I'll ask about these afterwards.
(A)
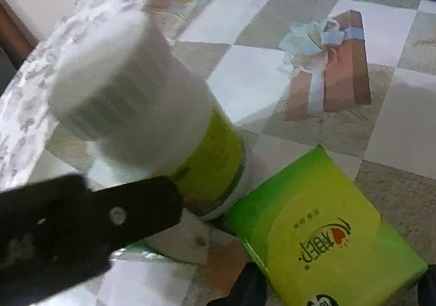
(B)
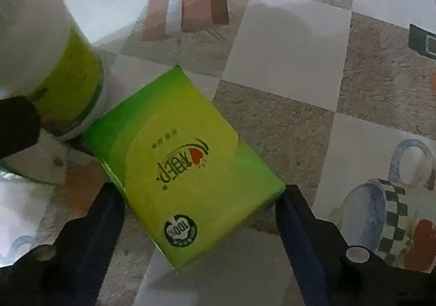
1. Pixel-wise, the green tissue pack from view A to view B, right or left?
left
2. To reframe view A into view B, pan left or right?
right
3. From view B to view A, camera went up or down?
up
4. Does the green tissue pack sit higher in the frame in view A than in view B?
no
